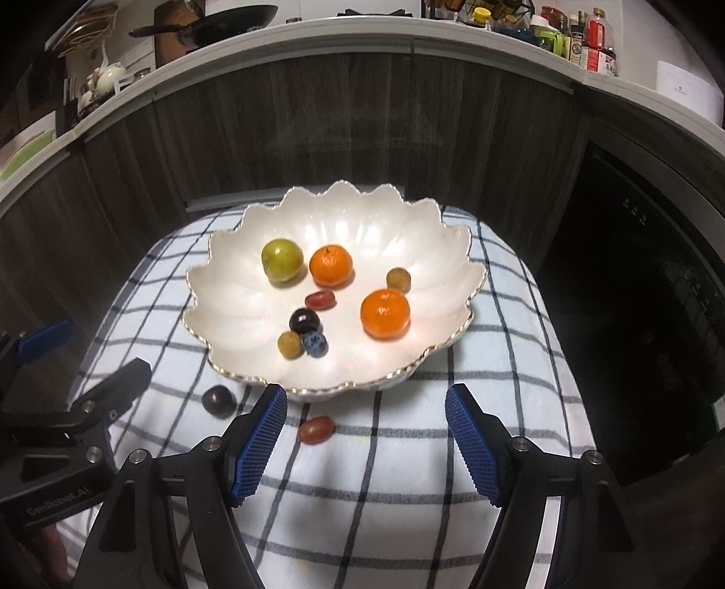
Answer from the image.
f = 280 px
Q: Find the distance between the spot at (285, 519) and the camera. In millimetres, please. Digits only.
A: 158
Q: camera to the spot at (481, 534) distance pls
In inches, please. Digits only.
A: 5.6
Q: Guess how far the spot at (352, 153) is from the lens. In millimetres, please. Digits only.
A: 527
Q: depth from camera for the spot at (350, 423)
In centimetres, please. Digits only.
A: 21.3
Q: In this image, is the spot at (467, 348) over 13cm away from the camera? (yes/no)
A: yes
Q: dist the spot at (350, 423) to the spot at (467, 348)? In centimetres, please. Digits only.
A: 12.9
